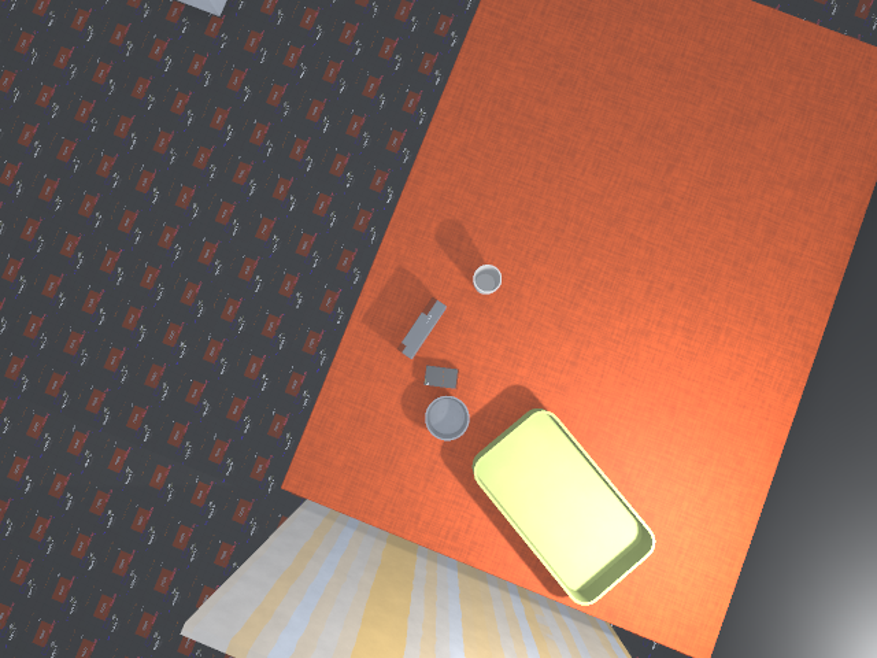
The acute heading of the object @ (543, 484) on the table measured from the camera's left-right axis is 51°.
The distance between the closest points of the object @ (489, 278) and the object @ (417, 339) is 7.1 centimeters.
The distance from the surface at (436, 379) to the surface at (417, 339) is 9.6 centimeters.
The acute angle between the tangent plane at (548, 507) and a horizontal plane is 0°.
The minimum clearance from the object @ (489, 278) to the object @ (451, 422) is 22.2 centimeters.
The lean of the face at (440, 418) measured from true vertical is 90°.
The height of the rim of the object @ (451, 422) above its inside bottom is 3.5 centimeters.
